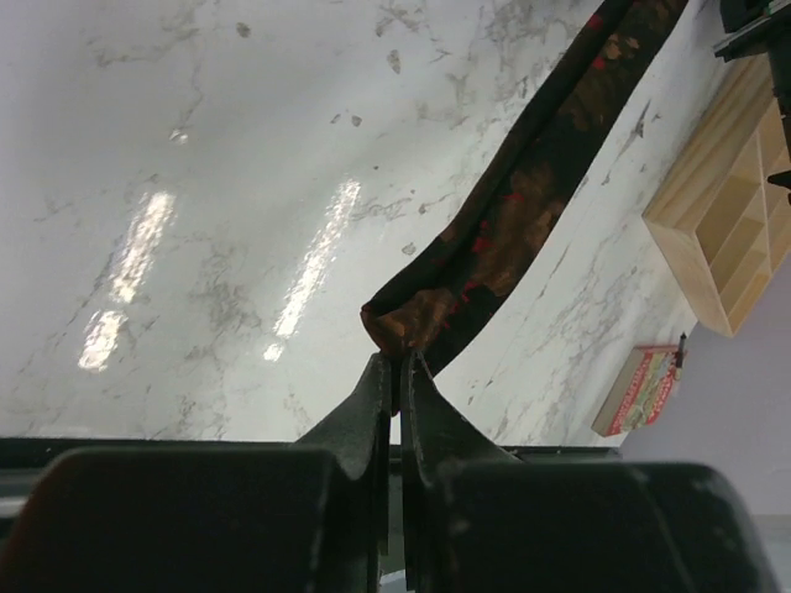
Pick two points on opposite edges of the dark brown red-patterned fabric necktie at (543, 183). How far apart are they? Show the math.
Physical span ≈ 3.3 cm
Opposite edges: (500, 149), (568, 203)
Span in the image = √((568 − 500)² + (203 − 149)²) = 87 px
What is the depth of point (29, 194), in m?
0.164
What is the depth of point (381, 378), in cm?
11.6
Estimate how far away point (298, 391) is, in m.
0.286
